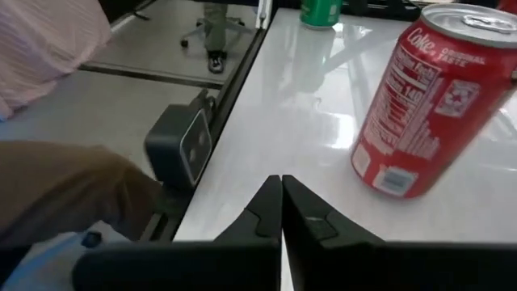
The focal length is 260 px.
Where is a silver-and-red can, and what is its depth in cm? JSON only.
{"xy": [447, 84], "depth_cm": 13.3}
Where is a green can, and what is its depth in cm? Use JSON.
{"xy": [325, 14], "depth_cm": 41.1}
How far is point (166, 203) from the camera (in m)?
0.193
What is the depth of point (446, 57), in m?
0.129
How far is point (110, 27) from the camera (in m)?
2.141
